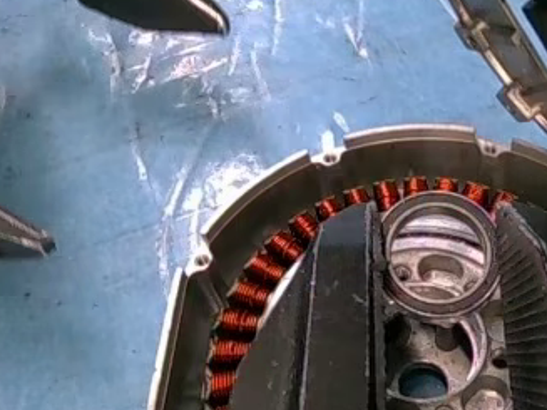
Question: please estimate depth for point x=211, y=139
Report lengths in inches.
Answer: 7.6 in

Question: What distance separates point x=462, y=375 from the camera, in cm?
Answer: 11.1 cm

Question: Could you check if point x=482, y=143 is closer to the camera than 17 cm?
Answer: yes

